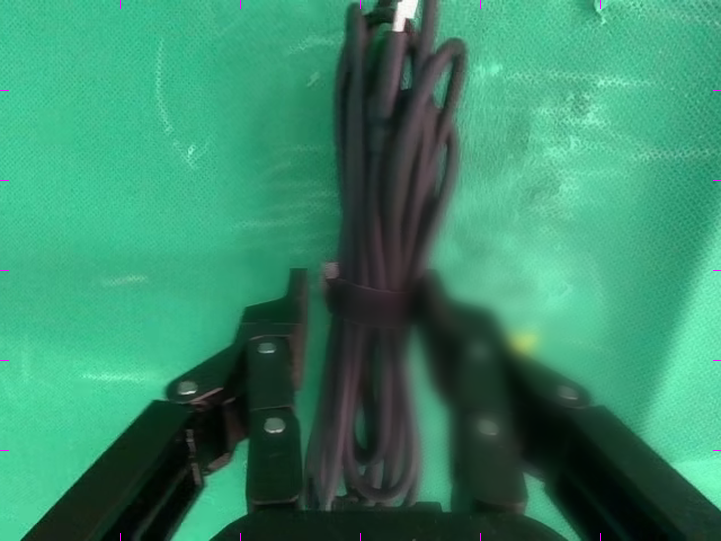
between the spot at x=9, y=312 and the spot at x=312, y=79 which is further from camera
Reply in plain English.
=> It would be the spot at x=9, y=312.
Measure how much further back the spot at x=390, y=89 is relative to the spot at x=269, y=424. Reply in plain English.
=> 4.0 cm behind.
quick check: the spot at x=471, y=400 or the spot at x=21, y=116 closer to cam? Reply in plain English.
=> The spot at x=471, y=400 sits closer.
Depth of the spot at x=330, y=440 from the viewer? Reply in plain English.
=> About 15.5 cm from the camera.
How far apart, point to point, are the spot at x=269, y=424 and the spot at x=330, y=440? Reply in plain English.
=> About 6.6 cm, straight-line.
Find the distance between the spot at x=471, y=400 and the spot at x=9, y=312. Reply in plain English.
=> About 19.1 cm.
